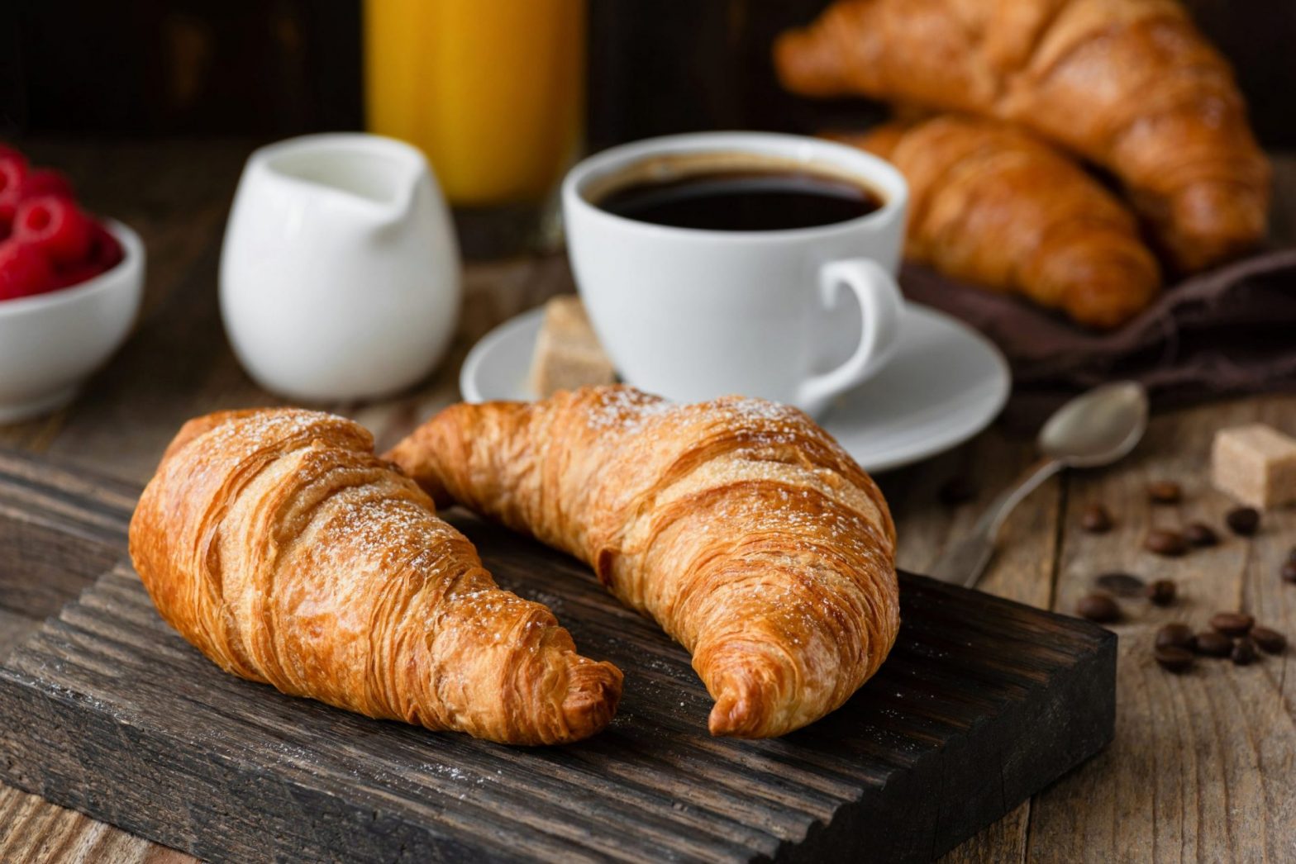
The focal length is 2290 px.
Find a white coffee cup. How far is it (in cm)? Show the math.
Location: (739, 275)
Endpoints: (568, 246), (902, 303)
Size in the image = √((902 − 568)² + (303 − 246)²) = 339 px
Actual size ≈ 9.2 cm
Depth = focal length × actual size ÷ size in the image = 2290 × 9.2 ÷ 339 = 62.1 cm
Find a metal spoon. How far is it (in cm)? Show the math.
Location: (1061, 448)
Endpoints: (937, 578), (1140, 383)
Size in the image = √((1140 − 937)² + (578 − 383)²) = 281 px
Actual size ≈ 7.8 cm
Depth = focal length × actual size ÷ size in the image = 2290 × 7.8 ÷ 281 = 63.6 cm
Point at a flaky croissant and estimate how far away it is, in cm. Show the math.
Location: (696, 530)
Endpoints: (455, 405), (894, 638)
Size in the image = √((894 − 455)² + (638 − 405)²) = 497 px
Actual size ≈ 11.0 cm
Depth = focal length × actual size ÷ size in the image = 2290 × 11.0 ÷ 497 = 50.7 cm
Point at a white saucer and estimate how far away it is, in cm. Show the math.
Location: (864, 416)
Endpoints: (467, 366), (1007, 396)
Size in the image = √((1007 − 467)² + (396 − 366)²) = 541 px
Actual size ≈ 15.2 cm
Depth = focal length × actual size ÷ size in the image = 2290 × 15.2 ÷ 541 = 64.3 cm
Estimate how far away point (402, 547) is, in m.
0.488
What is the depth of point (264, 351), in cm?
67.3
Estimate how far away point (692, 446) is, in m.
0.509
